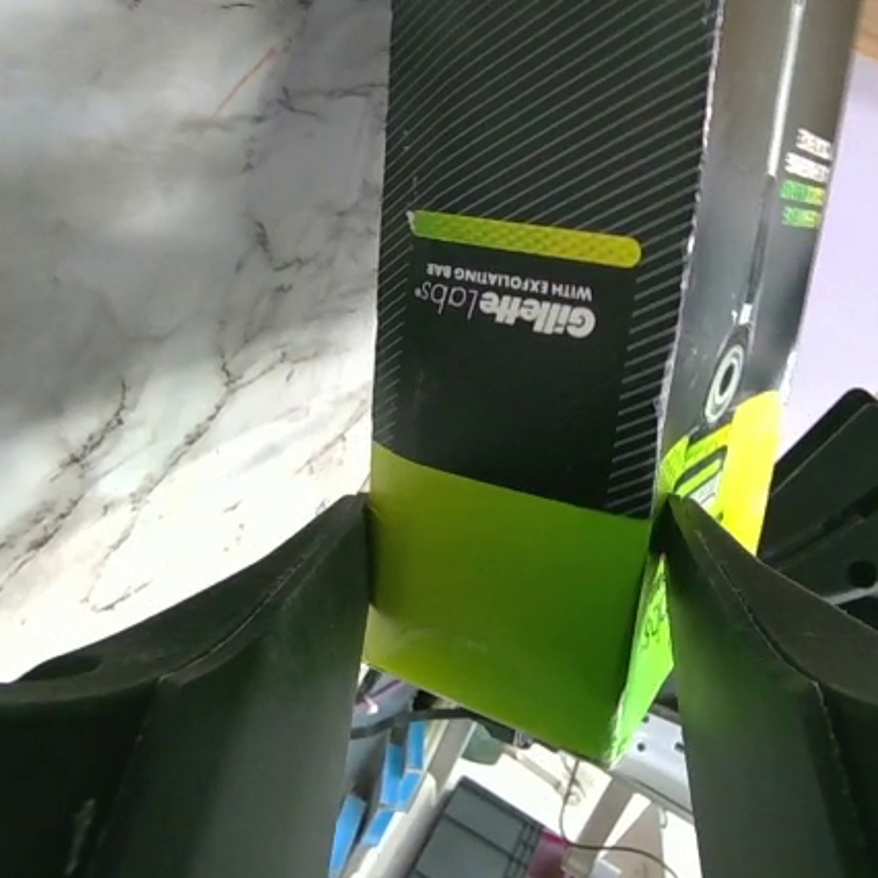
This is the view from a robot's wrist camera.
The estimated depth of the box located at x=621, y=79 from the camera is 11 cm.
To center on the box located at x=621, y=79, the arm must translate right.
